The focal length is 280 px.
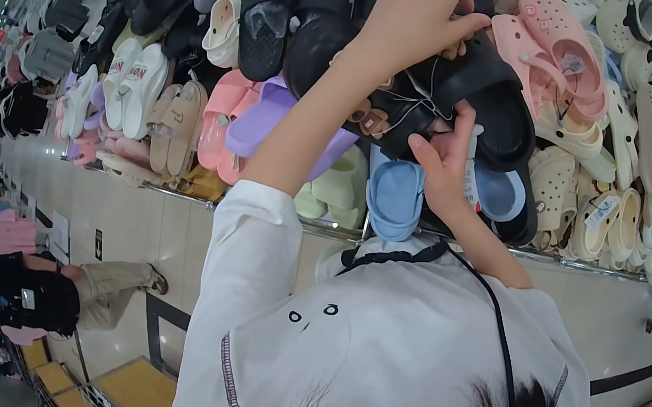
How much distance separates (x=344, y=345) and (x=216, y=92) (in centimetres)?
57.9

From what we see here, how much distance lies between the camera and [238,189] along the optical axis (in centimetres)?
27.8

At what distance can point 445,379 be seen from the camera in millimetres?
165

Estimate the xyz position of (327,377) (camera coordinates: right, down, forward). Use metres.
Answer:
(0.000, 0.123, 0.167)

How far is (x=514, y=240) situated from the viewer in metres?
0.421

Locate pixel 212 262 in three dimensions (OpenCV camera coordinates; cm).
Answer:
(-10.2, 5.2, 22.9)

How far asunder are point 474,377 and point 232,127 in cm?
48.6

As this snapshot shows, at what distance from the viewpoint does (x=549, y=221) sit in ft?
1.379

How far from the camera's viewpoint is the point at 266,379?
158 mm

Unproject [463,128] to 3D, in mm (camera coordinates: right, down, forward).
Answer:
(127, -70, 229)

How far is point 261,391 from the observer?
5.86 inches

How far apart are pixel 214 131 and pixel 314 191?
0.896ft

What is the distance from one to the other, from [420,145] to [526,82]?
0.815ft

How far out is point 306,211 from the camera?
0.674 metres

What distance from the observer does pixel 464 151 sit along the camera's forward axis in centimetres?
24.1

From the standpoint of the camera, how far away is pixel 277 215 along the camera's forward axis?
272 mm
